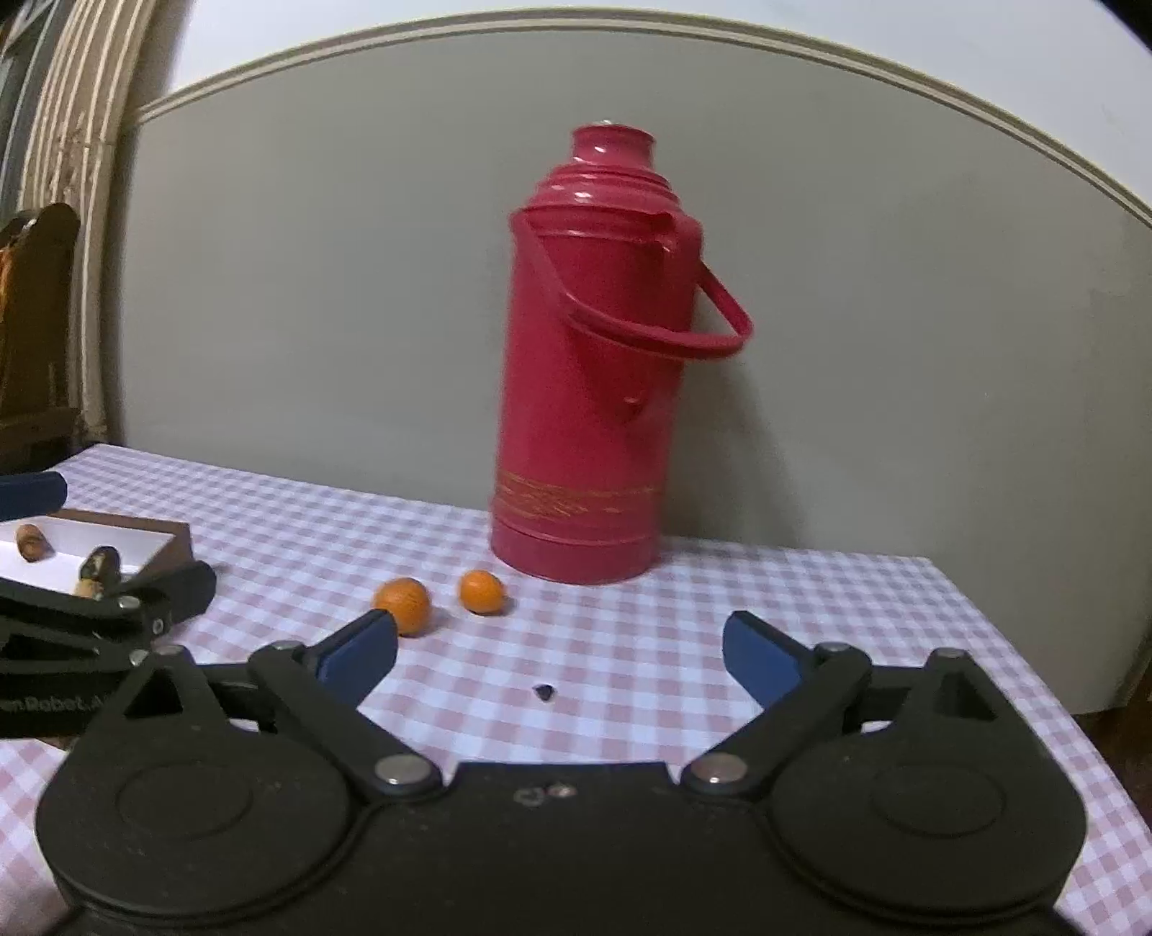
Tell me how wide the smaller orange at pixel <482, 592> is.
3.2 cm
the depth at the glossy red flask?
35.1 cm
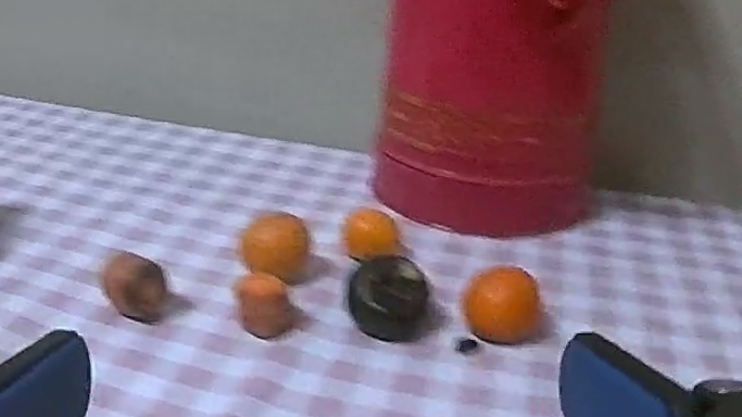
Tell me how wide the small orange fruit at pixel <502, 302> is.
3.8 cm
the depth at the small orange fruit at pixel <502, 302>?
36.9 cm
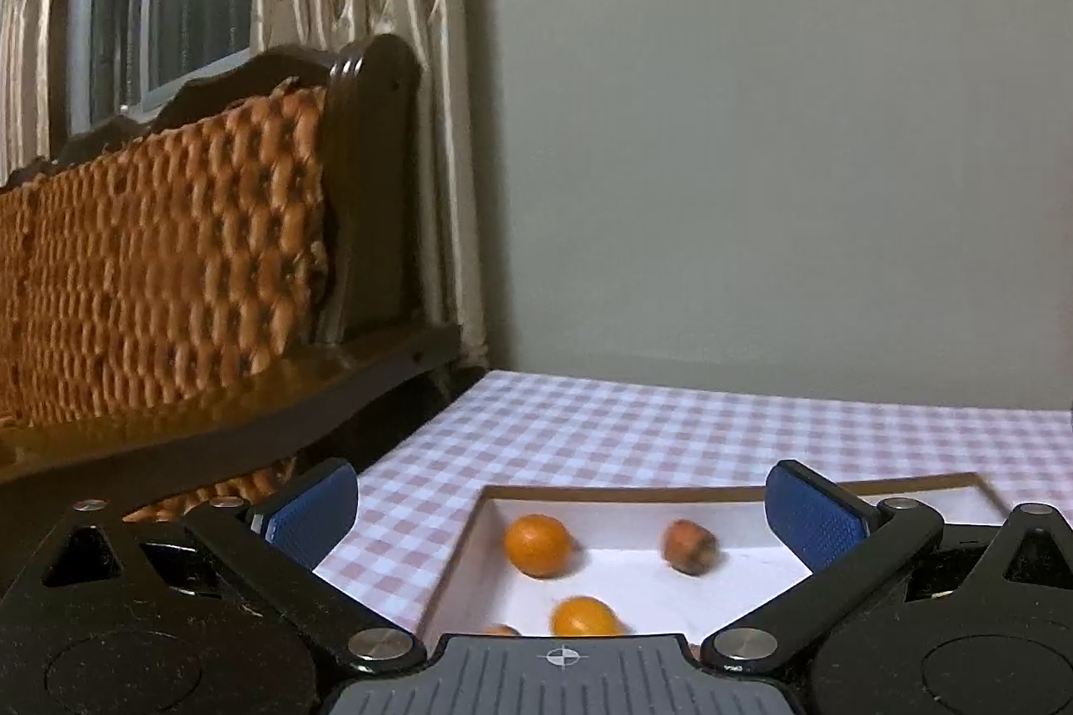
the depth at the brown-edged white box?
36.8 cm
